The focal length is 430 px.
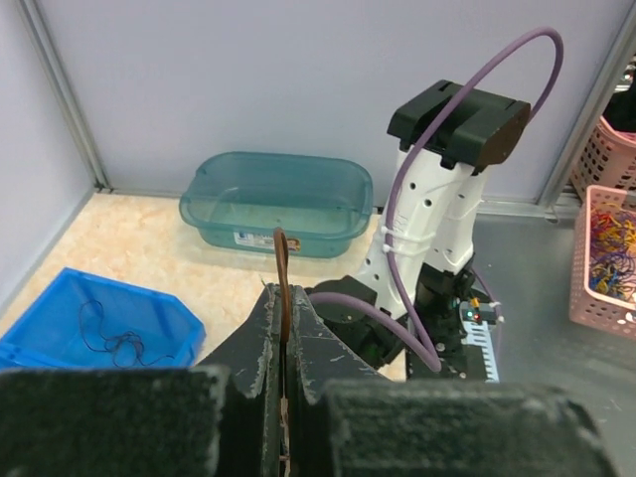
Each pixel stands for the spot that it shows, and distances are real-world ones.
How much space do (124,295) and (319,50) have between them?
0.54 meters

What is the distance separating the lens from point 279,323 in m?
0.11

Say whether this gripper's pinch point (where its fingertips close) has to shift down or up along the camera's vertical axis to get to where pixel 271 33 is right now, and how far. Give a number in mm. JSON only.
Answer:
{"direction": "up", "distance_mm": 386}

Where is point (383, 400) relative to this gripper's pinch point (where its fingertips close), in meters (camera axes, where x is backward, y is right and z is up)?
(0.116, 0.017, 0.007)

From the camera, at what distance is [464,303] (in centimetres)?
75.7

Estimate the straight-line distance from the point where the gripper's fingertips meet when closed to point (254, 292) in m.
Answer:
0.64

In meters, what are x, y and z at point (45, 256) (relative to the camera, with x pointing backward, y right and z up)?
(-0.831, -0.558, -0.038)

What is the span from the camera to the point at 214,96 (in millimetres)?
856

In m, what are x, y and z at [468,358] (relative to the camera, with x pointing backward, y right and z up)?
(-0.680, 0.230, -0.185)

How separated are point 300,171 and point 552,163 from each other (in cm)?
50.5

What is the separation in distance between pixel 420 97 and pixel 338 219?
0.49 meters

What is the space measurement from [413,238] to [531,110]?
19.3cm

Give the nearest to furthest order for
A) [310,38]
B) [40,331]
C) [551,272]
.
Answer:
[40,331] < [310,38] < [551,272]

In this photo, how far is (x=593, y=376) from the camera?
66.6 cm

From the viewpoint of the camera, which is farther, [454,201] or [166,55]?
[166,55]

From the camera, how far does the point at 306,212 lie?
0.93 m

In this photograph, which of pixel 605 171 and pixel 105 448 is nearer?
pixel 105 448

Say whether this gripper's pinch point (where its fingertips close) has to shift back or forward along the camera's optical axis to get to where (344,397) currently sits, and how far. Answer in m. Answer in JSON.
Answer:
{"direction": "back", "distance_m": 0.115}

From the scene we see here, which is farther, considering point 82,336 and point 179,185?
point 179,185

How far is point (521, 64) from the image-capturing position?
0.76 meters

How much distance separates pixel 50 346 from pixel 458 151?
0.64 metres

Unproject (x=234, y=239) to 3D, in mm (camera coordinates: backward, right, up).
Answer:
(-809, -161, -3)

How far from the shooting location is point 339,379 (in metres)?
0.07

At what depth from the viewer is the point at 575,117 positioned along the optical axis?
81.3 centimetres

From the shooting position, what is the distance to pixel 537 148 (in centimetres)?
86.6

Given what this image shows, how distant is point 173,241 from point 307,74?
0.42 metres

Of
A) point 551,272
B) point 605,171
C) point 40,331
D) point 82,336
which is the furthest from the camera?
point 605,171
